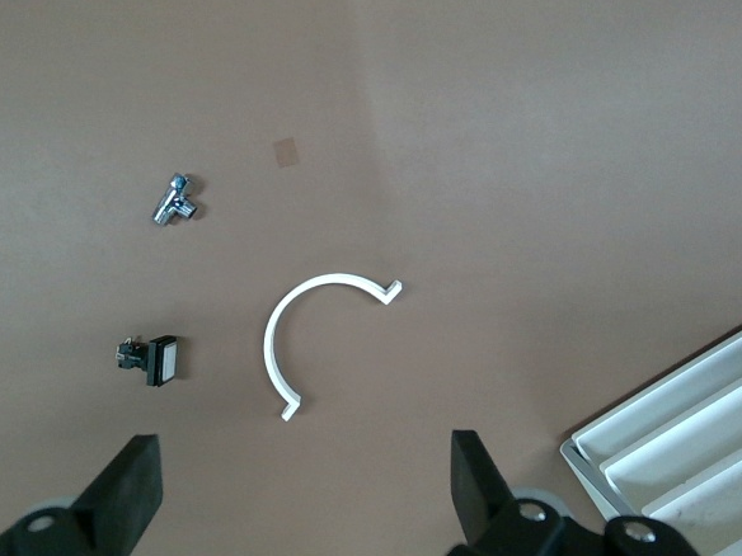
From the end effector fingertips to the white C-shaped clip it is 0.379 meters.
